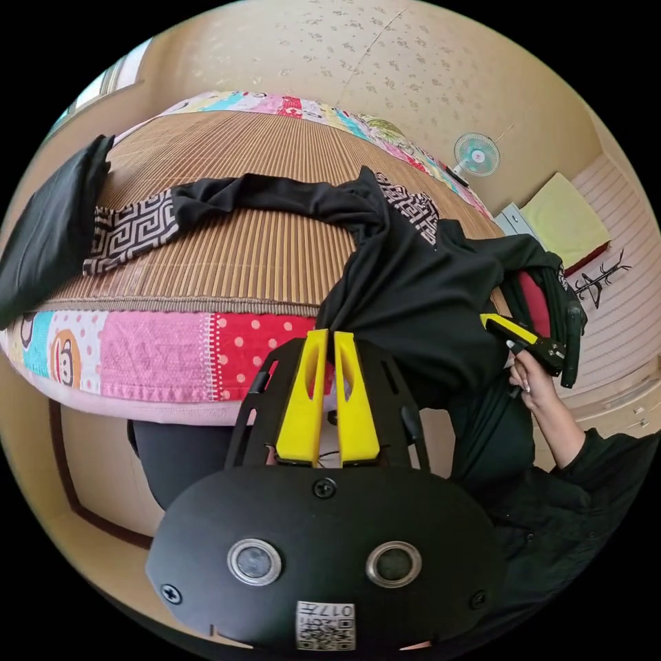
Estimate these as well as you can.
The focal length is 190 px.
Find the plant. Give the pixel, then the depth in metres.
I can't spot any plant.
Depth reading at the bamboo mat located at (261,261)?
~0.246 m
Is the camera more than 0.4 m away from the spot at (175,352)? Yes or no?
no
